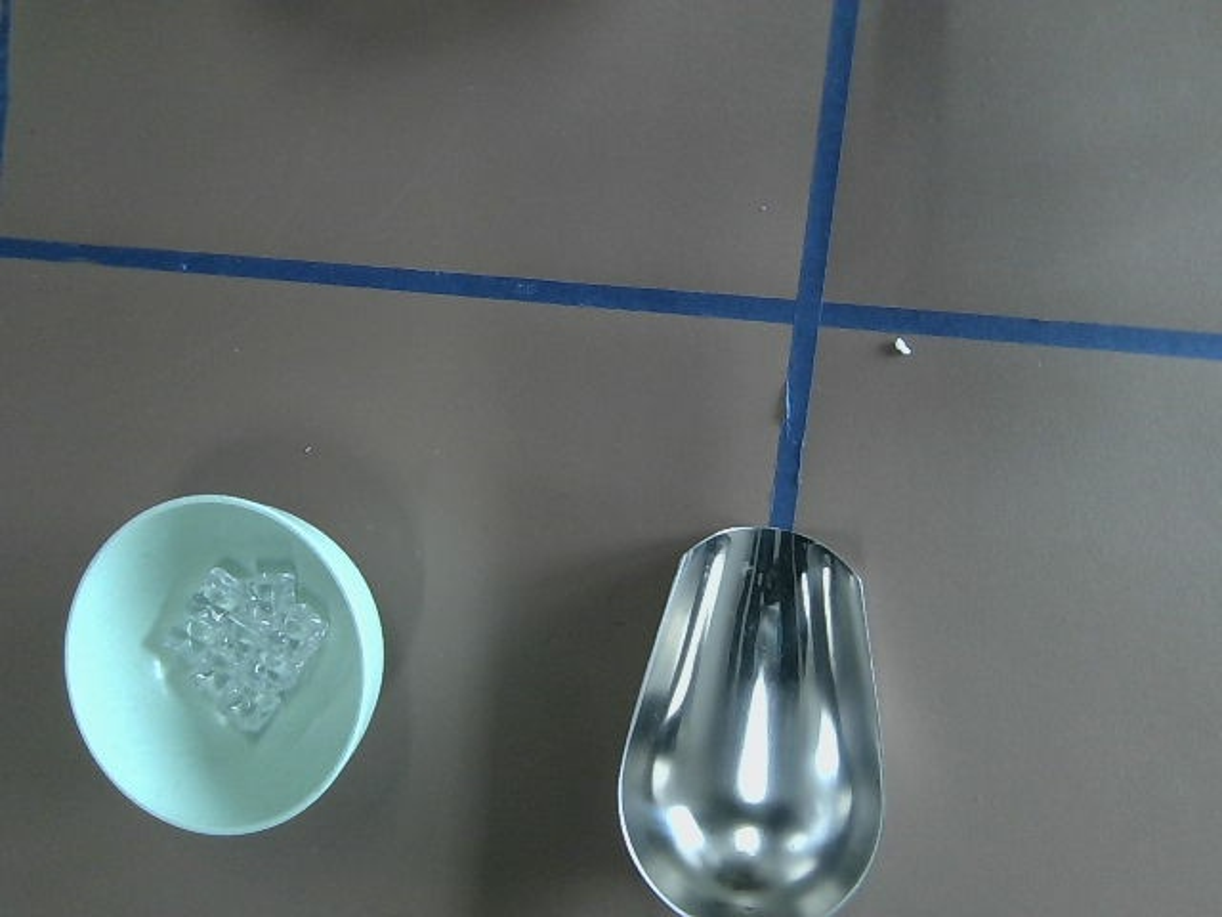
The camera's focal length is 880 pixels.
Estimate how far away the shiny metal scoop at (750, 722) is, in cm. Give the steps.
Physical size: about 9.4 cm
Edges: (632, 722), (877, 722)
Size in the image = 877 - 632 = 245 px
Distance = focal length * physical size / size in the image = 880 * 9.4 / 245 = 33.8 cm
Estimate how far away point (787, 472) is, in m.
0.364
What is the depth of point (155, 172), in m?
0.418
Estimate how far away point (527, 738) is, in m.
0.385
